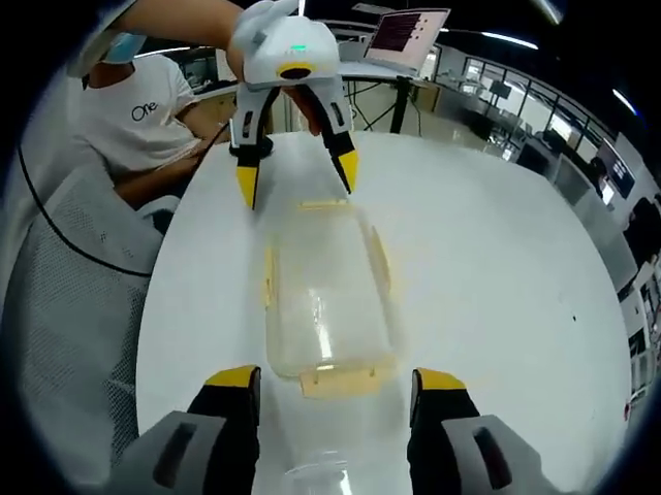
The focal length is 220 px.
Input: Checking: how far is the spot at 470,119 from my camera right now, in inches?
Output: Depth: 130.8 in.
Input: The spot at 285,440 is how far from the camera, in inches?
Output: It's roughly 4.7 in from the lens.
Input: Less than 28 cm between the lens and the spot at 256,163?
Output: Yep.
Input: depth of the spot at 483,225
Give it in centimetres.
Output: About 26.8 cm.
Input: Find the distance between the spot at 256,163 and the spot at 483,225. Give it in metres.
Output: Estimated: 0.317 m.
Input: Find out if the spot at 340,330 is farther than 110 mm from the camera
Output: Yep.
